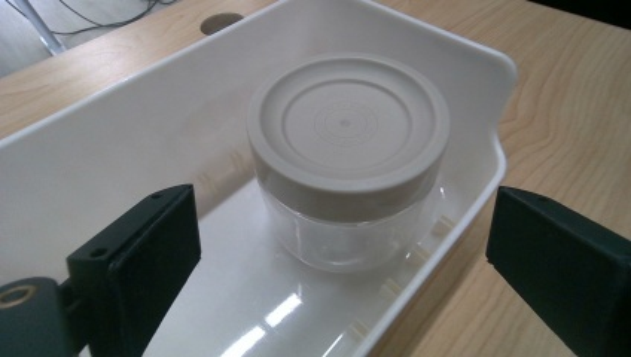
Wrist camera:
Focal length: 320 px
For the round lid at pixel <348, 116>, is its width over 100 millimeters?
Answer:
Nope.
